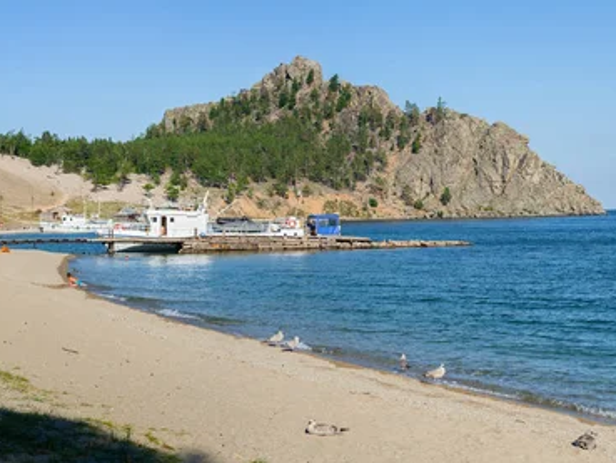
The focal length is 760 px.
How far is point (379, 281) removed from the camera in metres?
52.1

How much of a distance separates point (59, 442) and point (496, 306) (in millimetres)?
30989

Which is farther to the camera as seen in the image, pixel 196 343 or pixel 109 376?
pixel 196 343

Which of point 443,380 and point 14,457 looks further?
point 443,380

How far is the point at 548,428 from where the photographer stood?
1497 centimetres

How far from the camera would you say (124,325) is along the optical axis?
86.8 ft

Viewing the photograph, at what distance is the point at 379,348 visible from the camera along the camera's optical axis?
25.6 metres

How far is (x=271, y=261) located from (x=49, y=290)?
119 ft

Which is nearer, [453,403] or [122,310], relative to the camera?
[453,403]

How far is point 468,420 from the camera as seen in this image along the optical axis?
15.1m

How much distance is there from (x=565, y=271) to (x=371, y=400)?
48813 millimetres

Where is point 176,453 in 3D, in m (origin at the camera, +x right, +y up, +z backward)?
(-1.86, -3.13, -10.78)

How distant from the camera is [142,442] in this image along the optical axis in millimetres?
10995

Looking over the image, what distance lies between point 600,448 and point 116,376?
9963mm

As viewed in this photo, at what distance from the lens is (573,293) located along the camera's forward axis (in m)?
45.2

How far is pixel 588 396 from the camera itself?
18961mm

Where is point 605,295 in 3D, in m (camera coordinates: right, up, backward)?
(17.21, -3.68, -44.20)

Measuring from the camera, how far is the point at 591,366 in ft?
75.1

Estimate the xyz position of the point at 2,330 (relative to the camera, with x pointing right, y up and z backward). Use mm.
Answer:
(-8899, -2870, -22244)

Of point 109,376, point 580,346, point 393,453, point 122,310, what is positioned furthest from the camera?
point 122,310

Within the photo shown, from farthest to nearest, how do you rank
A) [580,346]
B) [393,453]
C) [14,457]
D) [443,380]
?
[580,346]
[443,380]
[393,453]
[14,457]

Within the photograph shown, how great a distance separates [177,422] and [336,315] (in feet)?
71.5

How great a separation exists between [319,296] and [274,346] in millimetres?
17521
